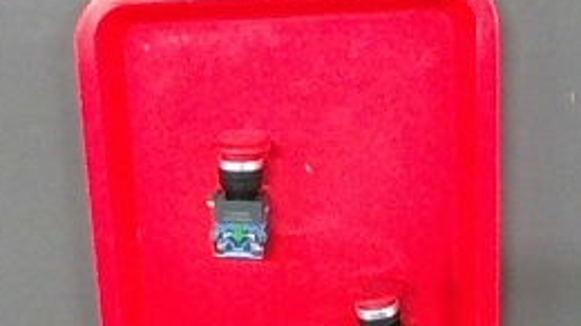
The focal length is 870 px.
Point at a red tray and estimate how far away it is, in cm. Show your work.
Pixel: (365, 72)
Edge pixels: (95, 225), (499, 219)
Size in pixels = √((499 − 95)² + (225 − 219)²) = 404 px
Actual size ≈ 26.7 cm
Distance from the camera = focal length × actual size ÷ size in pixels = 870 × 26.7 ÷ 404 = 57.5 cm
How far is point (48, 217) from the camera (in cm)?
60.3
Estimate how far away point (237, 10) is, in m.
0.555
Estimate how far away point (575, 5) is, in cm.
54.5
